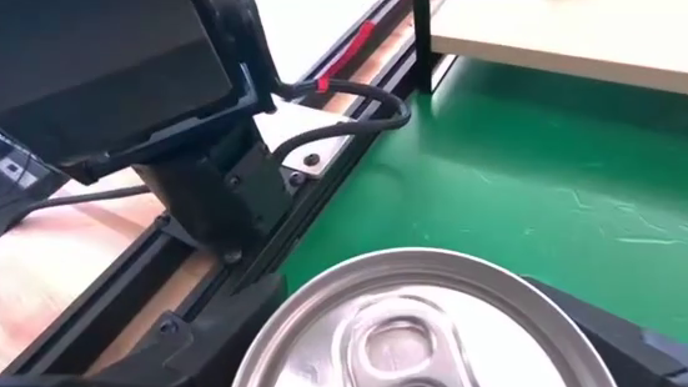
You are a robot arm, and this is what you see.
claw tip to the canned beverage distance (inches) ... 1.1
